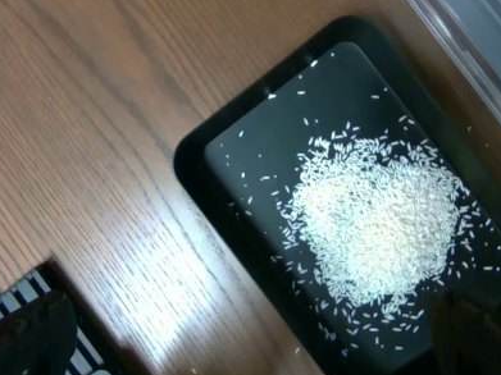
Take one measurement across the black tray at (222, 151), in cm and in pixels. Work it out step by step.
True span: about 20.5 cm
Edge pixels: (270, 303), (471, 152)
Span in pixels = sqrt((471 - 270)^2 + (303 - 152)^2) = 251 px
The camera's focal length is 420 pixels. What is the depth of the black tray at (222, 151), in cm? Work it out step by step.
Distance from the camera = focal length * true span / span in pixels = 420 * 20.5 / 251 = 34.3 cm
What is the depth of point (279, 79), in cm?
34.6
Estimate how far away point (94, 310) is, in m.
0.382
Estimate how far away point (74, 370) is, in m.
0.363
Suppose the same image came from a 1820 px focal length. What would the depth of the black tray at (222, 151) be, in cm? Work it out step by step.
Distance from the camera = focal length * true span / span in pixels = 1820 * 20.5 / 251 = 148.6 cm
